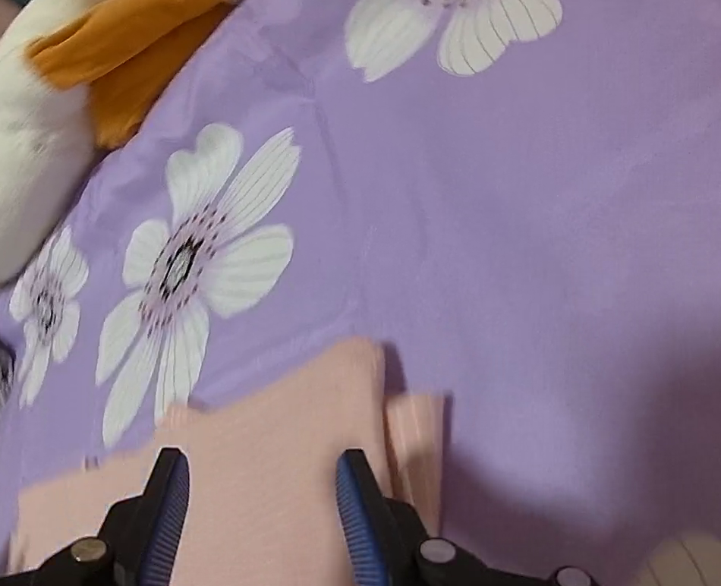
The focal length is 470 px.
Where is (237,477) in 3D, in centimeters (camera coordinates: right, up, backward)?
(-5.5, -8.4, -19.6)

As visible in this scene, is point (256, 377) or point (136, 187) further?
point (136, 187)

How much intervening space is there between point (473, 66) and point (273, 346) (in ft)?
0.644

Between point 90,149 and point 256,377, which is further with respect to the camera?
point 90,149

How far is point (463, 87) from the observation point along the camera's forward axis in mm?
242

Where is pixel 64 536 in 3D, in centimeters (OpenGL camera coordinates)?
(-21.5, -18.1, -26.1)

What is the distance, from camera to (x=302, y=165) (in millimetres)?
302

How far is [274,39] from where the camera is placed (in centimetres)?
32.6

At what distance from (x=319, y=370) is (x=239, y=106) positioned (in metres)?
0.262

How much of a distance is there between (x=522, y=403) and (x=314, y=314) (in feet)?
0.378

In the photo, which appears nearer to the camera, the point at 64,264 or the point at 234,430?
the point at 234,430

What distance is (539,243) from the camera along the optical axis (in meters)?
0.173

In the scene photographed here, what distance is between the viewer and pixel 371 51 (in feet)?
1.029

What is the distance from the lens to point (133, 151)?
397mm

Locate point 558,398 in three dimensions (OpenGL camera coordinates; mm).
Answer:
(66, -32, -142)

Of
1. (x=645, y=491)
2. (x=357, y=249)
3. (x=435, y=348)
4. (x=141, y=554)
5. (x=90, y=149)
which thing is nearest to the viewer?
(x=141, y=554)

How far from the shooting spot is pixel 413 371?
0.593 feet

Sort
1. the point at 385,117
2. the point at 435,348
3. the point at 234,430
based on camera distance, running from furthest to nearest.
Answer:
the point at 385,117
the point at 234,430
the point at 435,348

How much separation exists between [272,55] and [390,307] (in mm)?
247

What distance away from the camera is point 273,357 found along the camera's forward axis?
0.231 m

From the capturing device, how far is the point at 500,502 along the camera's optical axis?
13.5 cm

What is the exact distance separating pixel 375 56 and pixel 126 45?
22.9 centimetres

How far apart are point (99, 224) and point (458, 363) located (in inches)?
16.18
